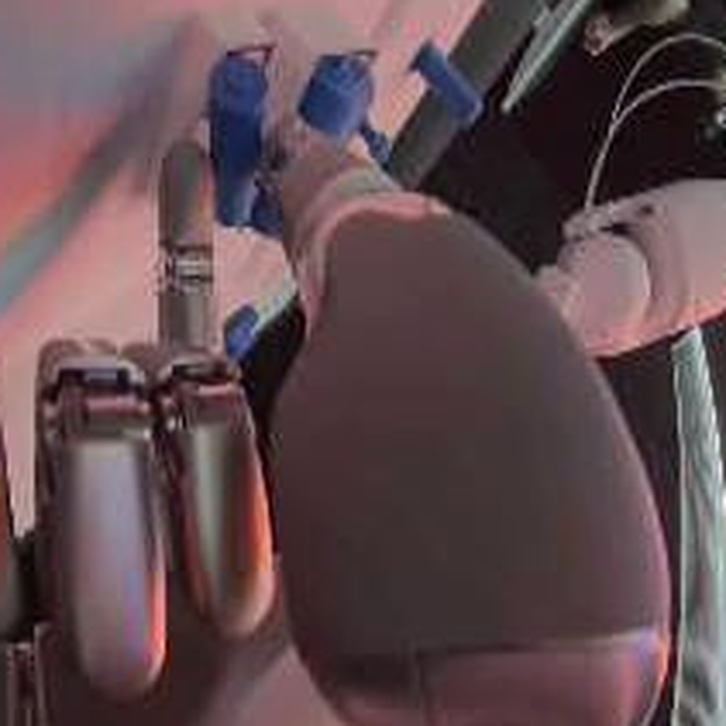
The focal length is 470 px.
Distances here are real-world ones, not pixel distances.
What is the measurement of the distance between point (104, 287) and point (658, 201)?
0.467 meters

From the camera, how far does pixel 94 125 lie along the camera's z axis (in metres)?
0.091

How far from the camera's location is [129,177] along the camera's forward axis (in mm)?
117

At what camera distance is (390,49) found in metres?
0.202

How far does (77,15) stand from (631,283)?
42.5 centimetres

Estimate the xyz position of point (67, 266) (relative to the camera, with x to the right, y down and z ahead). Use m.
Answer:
(-0.090, -0.022, 0.120)

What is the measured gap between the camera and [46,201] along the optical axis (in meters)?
0.094

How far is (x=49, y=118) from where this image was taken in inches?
3.07

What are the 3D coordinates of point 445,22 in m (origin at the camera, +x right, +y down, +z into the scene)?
(0.057, -0.164, 0.253)

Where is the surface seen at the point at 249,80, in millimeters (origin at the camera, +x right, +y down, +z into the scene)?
(-26, -54, 99)

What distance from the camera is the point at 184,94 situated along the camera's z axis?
108 mm

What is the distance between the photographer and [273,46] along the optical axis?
110 millimetres

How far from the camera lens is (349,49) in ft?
0.433

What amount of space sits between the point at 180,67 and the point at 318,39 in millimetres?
42

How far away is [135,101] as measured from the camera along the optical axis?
9.8cm
